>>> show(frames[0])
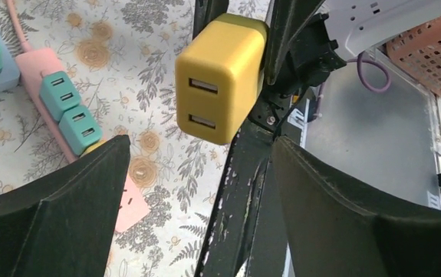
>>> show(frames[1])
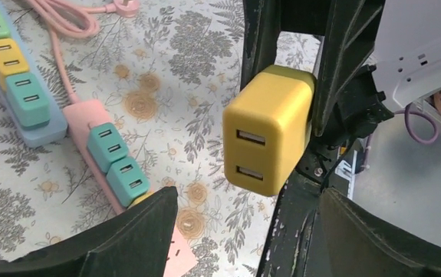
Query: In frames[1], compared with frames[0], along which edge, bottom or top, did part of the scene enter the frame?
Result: top
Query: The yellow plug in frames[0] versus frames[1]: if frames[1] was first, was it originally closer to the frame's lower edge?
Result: yes
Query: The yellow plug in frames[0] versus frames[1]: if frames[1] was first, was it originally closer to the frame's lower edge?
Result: yes
